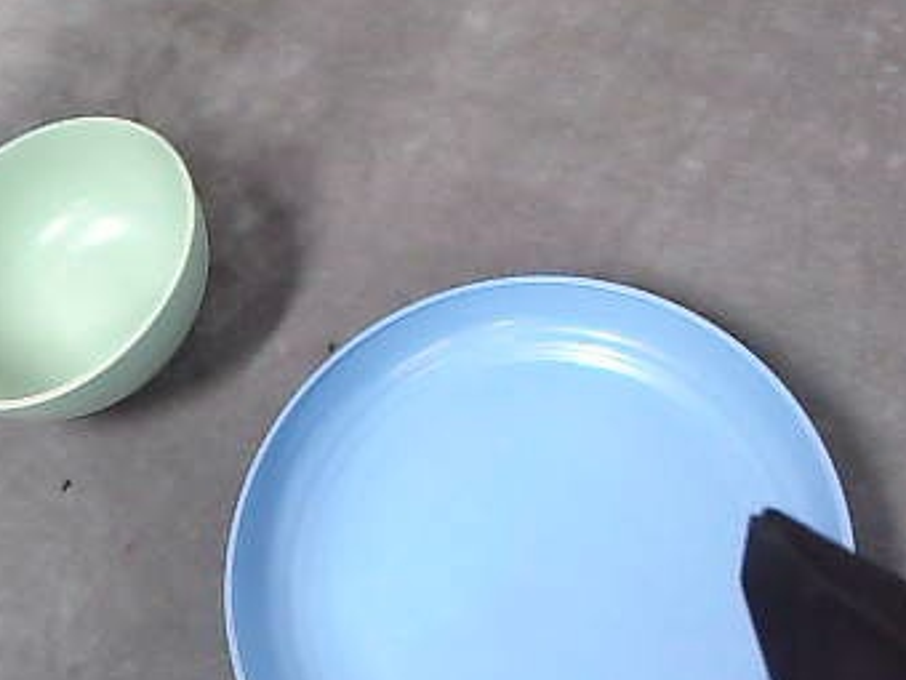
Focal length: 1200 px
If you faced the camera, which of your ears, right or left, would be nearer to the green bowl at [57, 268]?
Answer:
Right
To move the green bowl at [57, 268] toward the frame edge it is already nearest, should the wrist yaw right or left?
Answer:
Right
